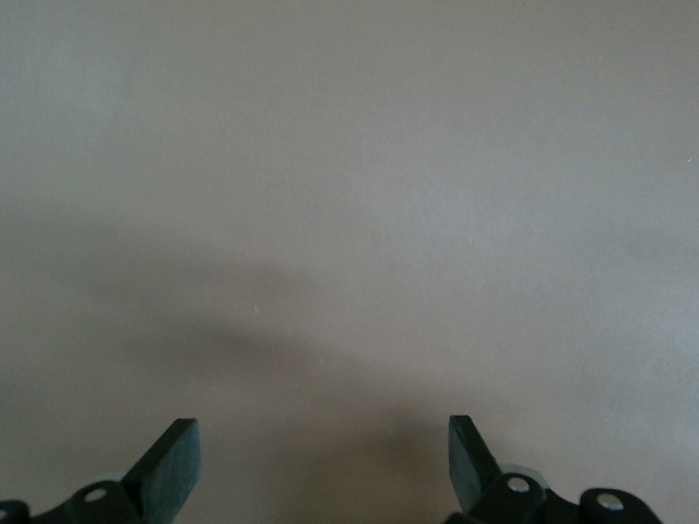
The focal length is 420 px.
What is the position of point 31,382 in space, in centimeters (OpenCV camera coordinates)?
(-23.6, 8.5, 30.7)

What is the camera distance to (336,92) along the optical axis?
0.304 m

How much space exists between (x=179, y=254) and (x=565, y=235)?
293 millimetres

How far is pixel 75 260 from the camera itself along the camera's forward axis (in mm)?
301

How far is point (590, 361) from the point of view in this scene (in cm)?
34.2

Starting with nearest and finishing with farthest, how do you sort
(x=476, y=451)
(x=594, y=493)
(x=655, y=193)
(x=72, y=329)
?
(x=594, y=493) → (x=476, y=451) → (x=72, y=329) → (x=655, y=193)

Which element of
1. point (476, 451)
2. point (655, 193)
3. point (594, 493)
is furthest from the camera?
point (655, 193)

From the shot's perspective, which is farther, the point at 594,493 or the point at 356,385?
the point at 356,385

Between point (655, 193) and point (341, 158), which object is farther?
point (655, 193)

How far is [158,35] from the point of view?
29.0 cm

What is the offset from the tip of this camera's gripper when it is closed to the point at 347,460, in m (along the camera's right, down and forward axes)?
(0.006, 0.091, 0.169)

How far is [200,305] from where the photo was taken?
0.312 metres

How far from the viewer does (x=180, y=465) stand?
135 millimetres

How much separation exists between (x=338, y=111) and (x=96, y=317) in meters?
0.231

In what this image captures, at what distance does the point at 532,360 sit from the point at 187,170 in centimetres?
30.1

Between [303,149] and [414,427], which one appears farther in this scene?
[414,427]

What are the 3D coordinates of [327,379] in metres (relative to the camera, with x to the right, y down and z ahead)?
(-0.020, 0.087, 0.325)

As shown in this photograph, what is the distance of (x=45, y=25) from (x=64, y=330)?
21.0 centimetres

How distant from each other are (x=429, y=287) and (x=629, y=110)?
20.5 centimetres

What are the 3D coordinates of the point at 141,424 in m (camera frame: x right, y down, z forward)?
(-0.160, 0.119, 0.317)

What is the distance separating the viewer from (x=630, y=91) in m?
0.321

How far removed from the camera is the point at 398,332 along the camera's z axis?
0.326m

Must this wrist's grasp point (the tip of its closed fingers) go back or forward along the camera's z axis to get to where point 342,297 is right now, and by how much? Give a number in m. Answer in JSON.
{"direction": "forward", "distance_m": 0.156}

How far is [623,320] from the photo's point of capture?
0.340m

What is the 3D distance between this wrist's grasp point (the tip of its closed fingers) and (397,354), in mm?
170

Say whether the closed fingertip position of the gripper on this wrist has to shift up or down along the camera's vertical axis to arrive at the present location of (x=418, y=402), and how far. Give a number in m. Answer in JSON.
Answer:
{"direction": "down", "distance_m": 0.045}
